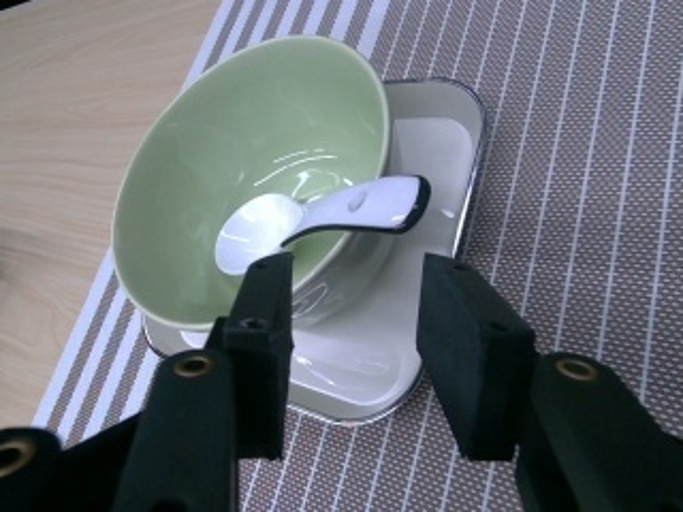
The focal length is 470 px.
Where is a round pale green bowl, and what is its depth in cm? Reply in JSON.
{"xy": [276, 126], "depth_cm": 21.3}
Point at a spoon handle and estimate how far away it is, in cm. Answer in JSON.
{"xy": [378, 205], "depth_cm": 12.4}
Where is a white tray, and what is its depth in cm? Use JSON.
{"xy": [357, 363], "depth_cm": 18.9}
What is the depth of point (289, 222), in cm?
20.0
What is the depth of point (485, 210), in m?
0.193
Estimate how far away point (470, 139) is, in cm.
19.8
